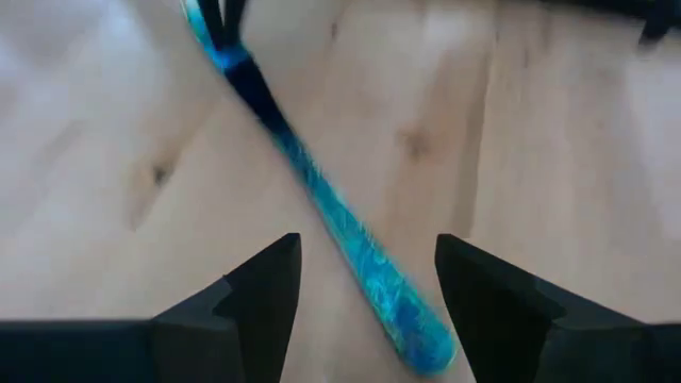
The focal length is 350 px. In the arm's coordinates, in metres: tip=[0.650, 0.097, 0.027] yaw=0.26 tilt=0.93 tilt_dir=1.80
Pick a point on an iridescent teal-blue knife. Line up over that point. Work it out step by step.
Iridescent teal-blue knife: pixel (351, 239)
Spot straight below the gripper: (362, 280)
Error right in the picture ~ -0.004 m
Error up in the picture ~ 0.017 m
Picture right, in the arm's axes = (cos(yaw), sin(yaw)) = (cos(0.26), sin(0.26)) = (0.966, 0.257)
Picture up, in the arm's axes = (-sin(yaw), cos(yaw)) = (-0.257, 0.966)
Move = error right * picture right + error up * picture up = -0.004 * (0.966, 0.257) + 0.017 * (-0.257, 0.966) = (-0.008, 0.015) m
Target = tip + move = (0.650, 0.097) + (-0.008, 0.015) = (0.642, 0.112) m
Distance to move = sqrt((-0.008)**2 + 0.015**2) = 0.017 m
Lined up to begin with (within 0.02 m)? 0.017 < 0.02, so yes
